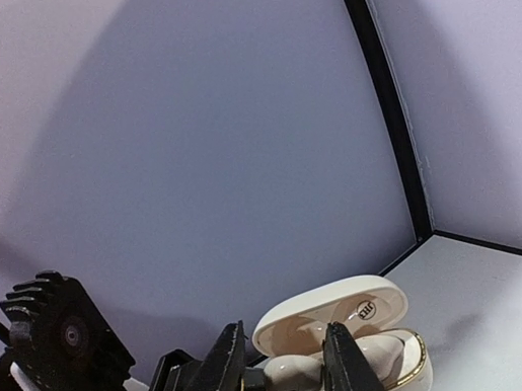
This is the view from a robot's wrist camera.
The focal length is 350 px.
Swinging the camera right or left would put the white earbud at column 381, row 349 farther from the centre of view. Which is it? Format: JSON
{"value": "left"}
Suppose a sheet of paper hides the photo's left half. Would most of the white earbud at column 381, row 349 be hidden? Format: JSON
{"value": "no"}
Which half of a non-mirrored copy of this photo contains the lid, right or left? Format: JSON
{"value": "right"}
